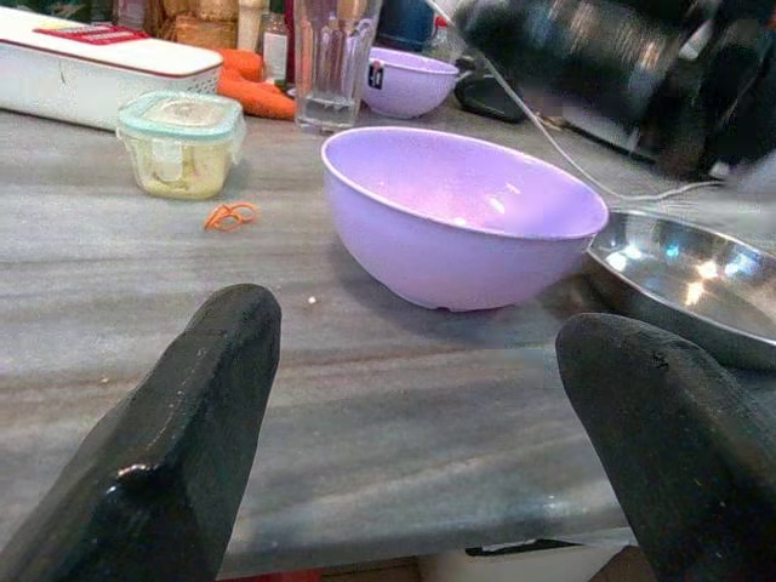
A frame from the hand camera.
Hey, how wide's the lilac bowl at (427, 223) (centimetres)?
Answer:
11.6 centimetres
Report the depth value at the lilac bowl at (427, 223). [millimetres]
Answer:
191 millimetres
